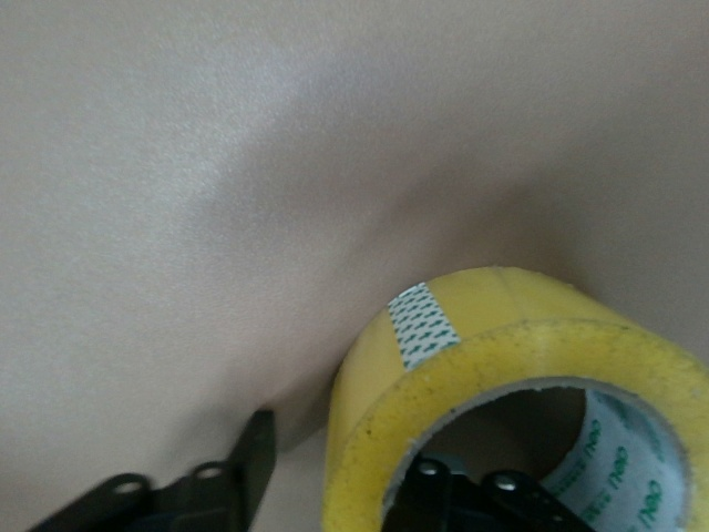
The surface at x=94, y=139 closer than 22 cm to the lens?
yes

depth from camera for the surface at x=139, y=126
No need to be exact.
Roughly 12 cm.

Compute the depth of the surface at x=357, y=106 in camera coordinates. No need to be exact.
Depth: 12 cm.

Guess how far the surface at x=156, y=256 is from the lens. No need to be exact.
Somewhere near 14 cm.

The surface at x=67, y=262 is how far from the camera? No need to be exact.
13 cm from the camera.

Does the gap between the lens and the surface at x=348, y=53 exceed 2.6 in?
yes

